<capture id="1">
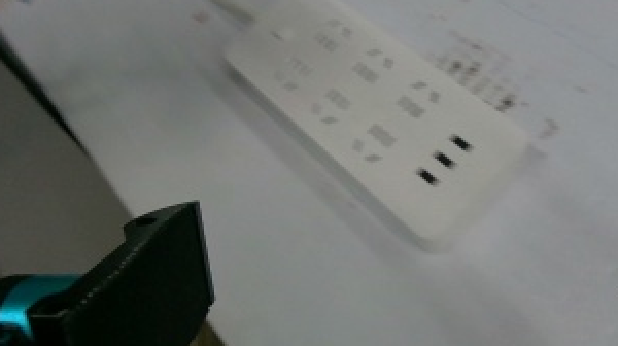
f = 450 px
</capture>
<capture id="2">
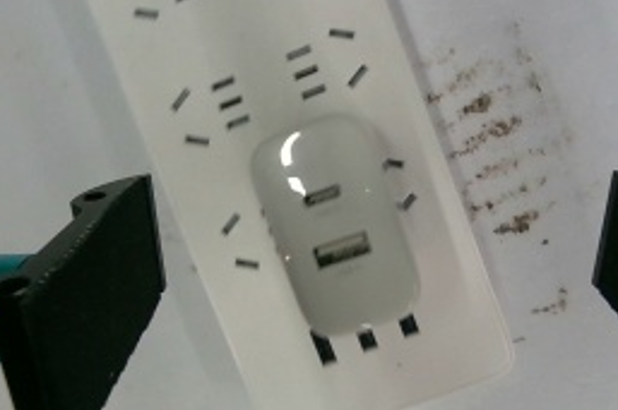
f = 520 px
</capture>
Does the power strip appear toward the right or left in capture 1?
Right
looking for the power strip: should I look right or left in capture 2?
Left
